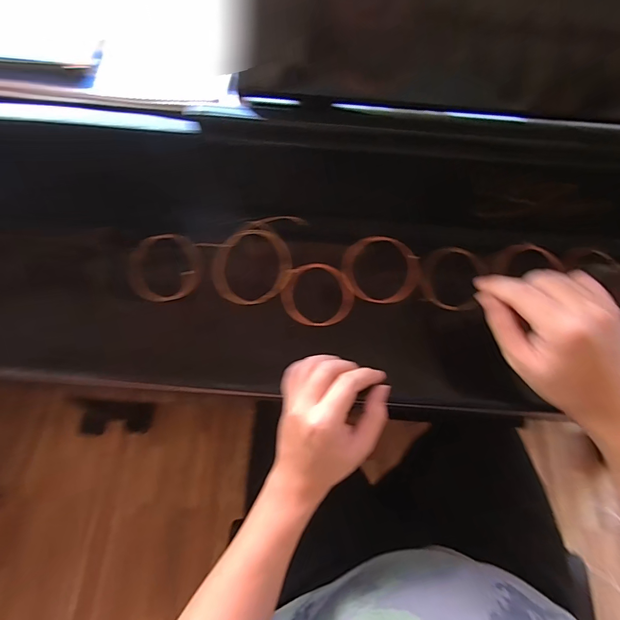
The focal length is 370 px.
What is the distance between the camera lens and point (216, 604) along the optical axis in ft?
0.973

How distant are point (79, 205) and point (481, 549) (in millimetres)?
707

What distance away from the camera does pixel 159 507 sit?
3.214 feet

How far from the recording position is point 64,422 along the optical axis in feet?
3.264

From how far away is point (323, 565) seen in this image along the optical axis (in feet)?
1.689

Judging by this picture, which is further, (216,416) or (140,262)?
(216,416)

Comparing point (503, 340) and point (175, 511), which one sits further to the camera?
point (175, 511)

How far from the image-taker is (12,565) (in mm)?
911

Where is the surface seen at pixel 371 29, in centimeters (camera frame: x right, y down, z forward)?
(9.6, -43.6, 57.6)

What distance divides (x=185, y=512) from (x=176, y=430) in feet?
0.694

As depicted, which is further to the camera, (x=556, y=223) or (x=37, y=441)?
(x=37, y=441)

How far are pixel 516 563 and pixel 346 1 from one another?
81.5 cm

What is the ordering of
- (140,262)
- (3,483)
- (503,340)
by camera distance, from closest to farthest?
(503,340) < (140,262) < (3,483)

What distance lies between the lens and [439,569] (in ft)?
1.218

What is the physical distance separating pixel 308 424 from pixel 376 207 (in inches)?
9.39

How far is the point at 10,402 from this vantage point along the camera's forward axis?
994mm

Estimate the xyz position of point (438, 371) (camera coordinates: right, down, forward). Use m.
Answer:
(0.155, 0.073, 0.445)

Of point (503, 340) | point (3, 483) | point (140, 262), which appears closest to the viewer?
point (503, 340)

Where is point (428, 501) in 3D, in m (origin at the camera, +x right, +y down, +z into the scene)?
(0.174, 0.281, 0.543)

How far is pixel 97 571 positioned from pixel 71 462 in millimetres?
274

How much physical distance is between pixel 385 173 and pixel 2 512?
1246 mm

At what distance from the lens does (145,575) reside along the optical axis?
93.8 cm

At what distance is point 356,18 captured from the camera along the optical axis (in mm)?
561
